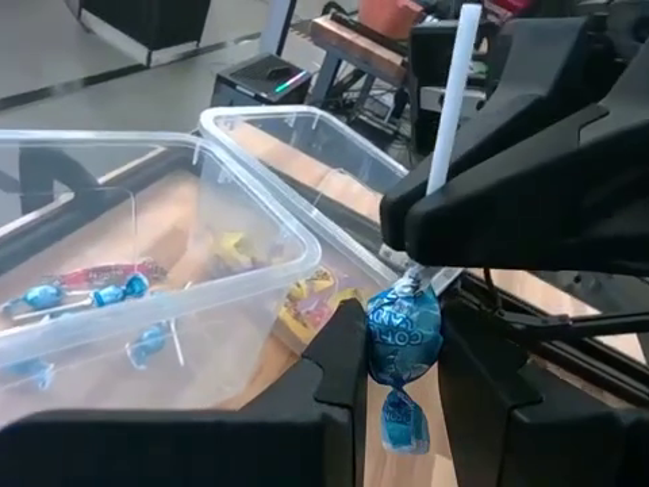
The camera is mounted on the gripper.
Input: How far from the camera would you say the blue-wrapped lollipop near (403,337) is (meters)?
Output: Somewhere near 0.090 meters.
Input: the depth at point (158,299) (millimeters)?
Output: The camera is 221 millimeters from point (158,299).
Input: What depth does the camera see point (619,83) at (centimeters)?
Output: Around 9.1 centimeters.
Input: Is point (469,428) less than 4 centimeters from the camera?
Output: No
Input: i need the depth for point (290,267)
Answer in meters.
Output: Roughly 0.277 meters from the viewpoint.
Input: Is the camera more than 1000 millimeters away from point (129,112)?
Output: Yes
